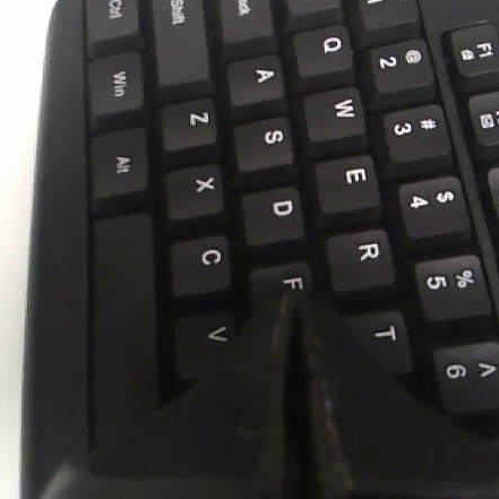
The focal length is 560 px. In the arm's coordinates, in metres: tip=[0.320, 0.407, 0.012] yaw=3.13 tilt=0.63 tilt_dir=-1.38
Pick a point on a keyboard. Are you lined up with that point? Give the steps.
Keyboard: pixel (350, 128)
Going straight down, the gripper lands at: (297, 361)
Error right in the image ≈ 0.013 m
Error up in the image ≈ 0.056 m
Image right, in the arm's axes = (cos(yaw), sin(yaw)) = (cos(3.13), sin(3.13)) = (-1.000, 0.012)
Image up, in the arm's axes = (-sin(yaw), cos(yaw)) = (-0.012, -1.000)
Move = error right * image right + error up * image up = 0.013 * (-1.000, 0.012) + 0.056 * (-0.012, -1.000) = (-0.014, -0.056) m
New position = tip + move = (0.320, 0.407) + (-0.014, -0.056) = (0.306, 0.351) m
Length of the move = sqrt((-0.014)^2 + (-0.056)^2) = 0.058 m
Lined up (within 0.02 m)? 0.058 >= 0.02, so no
